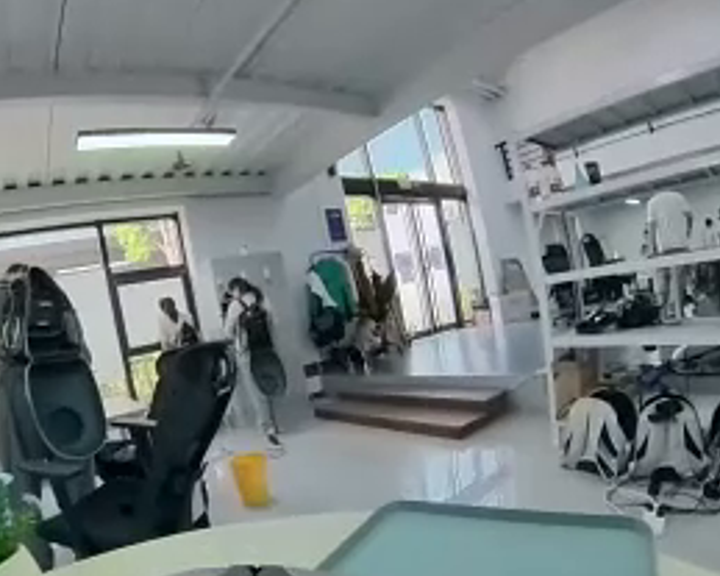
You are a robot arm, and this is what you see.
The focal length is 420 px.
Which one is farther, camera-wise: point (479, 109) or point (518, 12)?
point (479, 109)
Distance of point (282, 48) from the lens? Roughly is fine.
2.7 m
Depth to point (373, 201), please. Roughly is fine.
5.8 m
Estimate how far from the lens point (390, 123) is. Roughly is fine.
3.9 m
